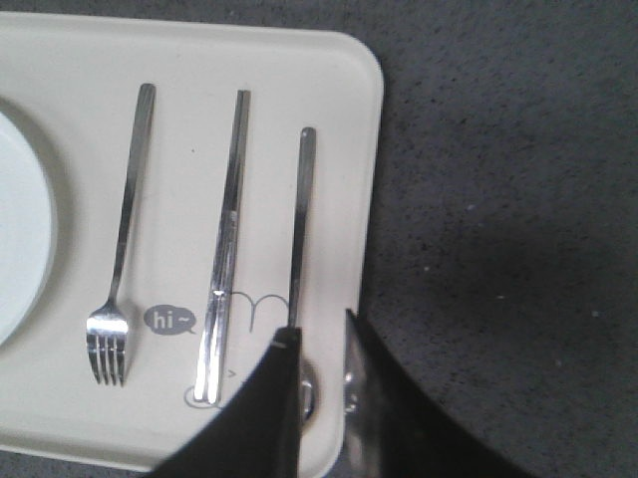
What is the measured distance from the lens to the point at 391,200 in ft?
0.971

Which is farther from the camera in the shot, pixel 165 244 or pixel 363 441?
pixel 165 244

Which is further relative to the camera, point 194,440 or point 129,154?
point 129,154

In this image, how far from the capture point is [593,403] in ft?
0.909

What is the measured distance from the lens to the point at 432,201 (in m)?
0.294

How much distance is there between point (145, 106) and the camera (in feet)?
1.013

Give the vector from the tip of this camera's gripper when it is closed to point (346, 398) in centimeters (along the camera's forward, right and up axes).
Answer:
(0.0, 0.4, -0.9)

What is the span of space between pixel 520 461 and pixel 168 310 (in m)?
0.220

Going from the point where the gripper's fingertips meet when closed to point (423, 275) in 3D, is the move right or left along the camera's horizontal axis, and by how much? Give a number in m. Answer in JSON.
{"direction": "right", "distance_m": 0.060}

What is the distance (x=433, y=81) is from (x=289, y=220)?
0.122 meters

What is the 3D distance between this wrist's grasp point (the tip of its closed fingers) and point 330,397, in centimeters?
18.4

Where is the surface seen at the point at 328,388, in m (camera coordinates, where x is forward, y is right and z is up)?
(0.288, 0.007, -0.094)

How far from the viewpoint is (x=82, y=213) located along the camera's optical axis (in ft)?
1.010

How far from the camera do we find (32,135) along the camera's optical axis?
314mm

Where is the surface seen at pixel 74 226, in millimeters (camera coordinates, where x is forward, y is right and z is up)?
(308, -150, 1)

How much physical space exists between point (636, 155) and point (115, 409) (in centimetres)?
34.1

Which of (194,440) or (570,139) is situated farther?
(570,139)

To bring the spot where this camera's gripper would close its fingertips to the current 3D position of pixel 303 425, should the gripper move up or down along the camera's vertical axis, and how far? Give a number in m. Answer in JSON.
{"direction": "down", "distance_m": 0.083}

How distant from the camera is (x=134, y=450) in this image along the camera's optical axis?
29.3 cm

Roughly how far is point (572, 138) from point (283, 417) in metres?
0.276

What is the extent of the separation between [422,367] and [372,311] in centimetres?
4.3

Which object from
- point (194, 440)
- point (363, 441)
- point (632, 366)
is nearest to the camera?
point (194, 440)

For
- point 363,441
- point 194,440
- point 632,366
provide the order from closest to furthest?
1. point 194,440
2. point 363,441
3. point 632,366

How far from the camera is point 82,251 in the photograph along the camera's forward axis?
1.003ft

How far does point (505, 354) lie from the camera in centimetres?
28.3

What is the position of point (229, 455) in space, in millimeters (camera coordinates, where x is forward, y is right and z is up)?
(66, -12, -31)

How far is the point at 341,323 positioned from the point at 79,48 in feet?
0.782
